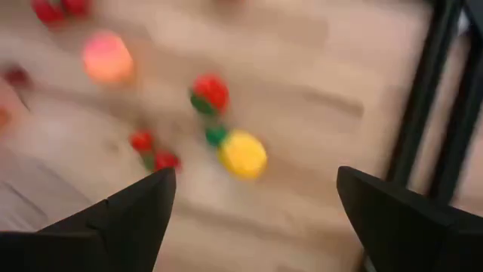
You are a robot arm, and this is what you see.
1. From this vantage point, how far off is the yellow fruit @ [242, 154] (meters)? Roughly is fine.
0.26 meters.
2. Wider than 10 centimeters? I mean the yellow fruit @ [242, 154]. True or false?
False.
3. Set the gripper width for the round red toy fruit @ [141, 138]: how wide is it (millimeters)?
25 millimeters.
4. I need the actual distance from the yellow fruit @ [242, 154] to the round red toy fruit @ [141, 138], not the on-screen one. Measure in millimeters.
122 millimeters.
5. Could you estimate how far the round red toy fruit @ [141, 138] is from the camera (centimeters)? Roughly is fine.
29 centimeters.
